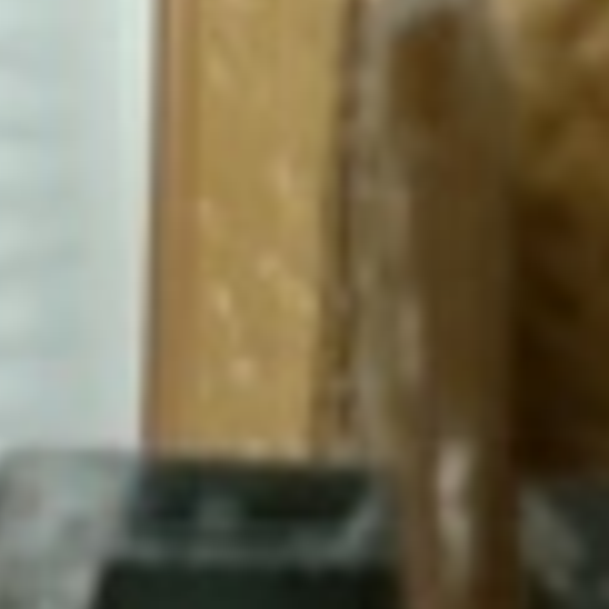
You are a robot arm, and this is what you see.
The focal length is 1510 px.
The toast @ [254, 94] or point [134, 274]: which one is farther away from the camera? point [134, 274]
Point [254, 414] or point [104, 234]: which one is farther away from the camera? point [104, 234]
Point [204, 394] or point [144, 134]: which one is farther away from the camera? point [144, 134]
